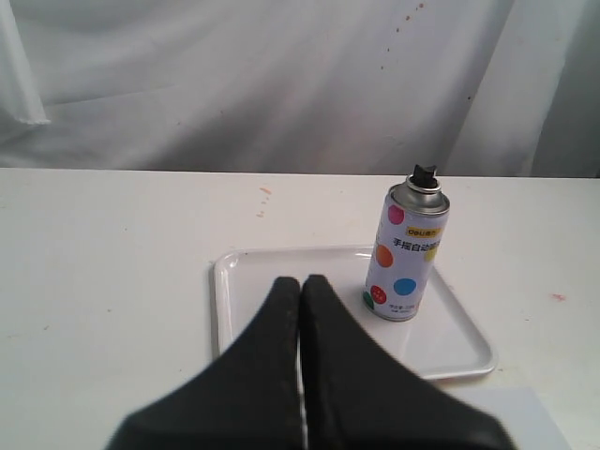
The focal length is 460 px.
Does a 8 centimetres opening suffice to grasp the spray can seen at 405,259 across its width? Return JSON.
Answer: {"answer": true}
